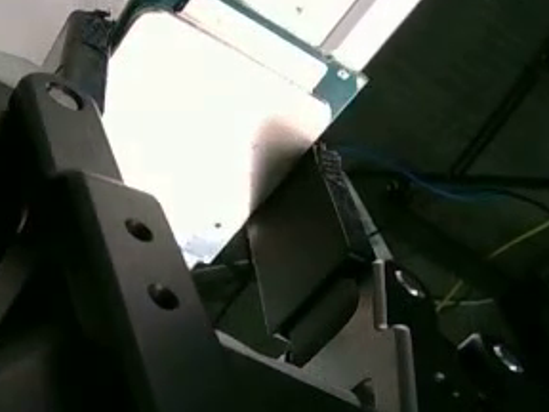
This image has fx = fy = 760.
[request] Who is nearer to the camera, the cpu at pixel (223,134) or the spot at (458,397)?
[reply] the spot at (458,397)
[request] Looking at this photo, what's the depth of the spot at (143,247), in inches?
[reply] ~3.5 inches
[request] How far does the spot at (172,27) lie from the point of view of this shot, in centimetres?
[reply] ~13.6 centimetres
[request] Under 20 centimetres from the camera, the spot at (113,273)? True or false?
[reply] true
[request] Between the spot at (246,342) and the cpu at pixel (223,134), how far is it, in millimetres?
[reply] ~1503 millimetres
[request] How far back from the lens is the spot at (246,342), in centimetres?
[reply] ~162.2 centimetres
